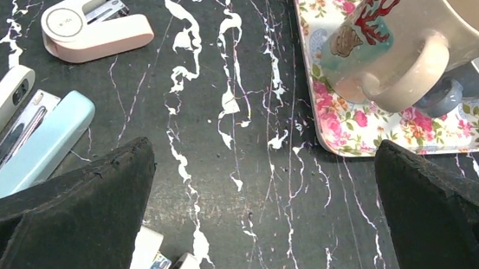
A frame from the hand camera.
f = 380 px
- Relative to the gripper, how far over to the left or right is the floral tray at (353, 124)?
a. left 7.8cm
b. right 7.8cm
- b
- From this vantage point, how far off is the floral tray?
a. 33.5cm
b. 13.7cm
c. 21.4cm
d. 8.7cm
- a
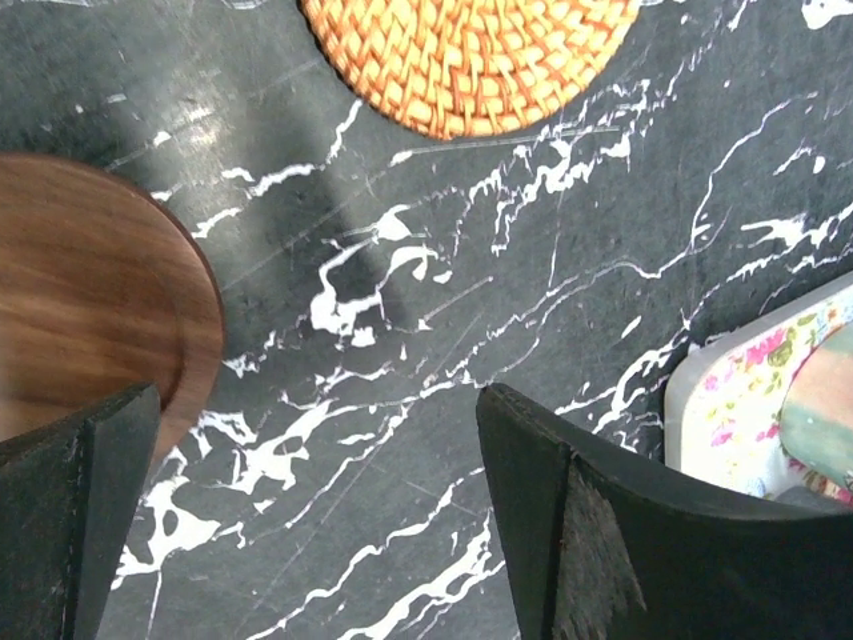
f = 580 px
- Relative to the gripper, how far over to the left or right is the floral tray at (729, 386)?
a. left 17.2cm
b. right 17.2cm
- b
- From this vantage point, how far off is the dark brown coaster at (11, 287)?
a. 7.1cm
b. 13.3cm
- b
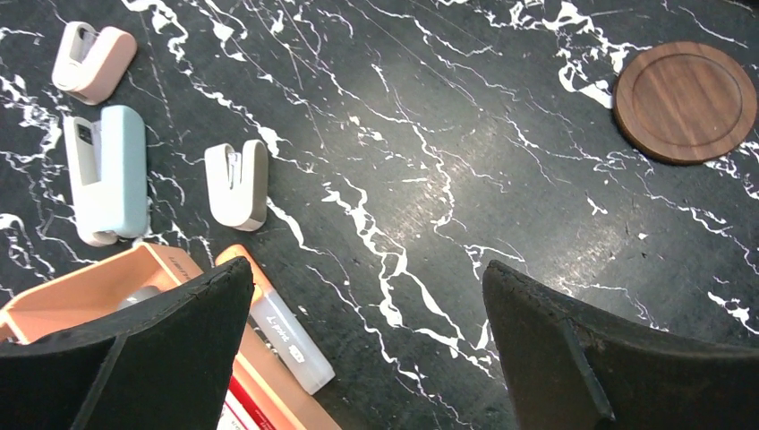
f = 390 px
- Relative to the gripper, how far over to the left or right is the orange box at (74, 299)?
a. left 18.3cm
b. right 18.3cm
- a
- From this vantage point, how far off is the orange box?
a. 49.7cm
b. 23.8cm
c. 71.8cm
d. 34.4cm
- b
